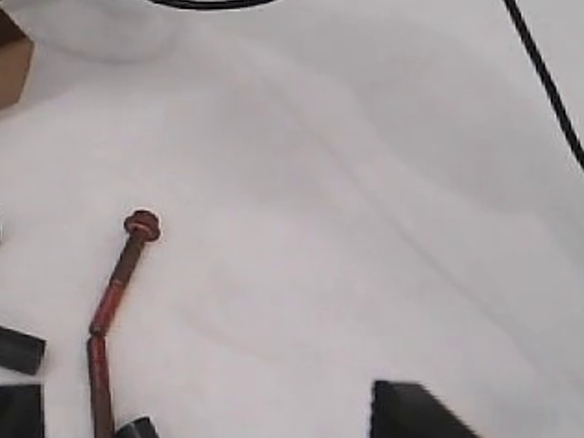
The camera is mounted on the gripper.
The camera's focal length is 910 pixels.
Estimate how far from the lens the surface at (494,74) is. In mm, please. Maybe 694 millimetres.
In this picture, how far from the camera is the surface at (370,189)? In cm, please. I'd estimate 58.3 centimetres.
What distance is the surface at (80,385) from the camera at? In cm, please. Depth: 43.9 centimetres.
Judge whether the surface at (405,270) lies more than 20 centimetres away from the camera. yes
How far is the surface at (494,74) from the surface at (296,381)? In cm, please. They're about 31.7 centimetres apart.
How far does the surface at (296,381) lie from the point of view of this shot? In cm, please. Around 48.9 centimetres.
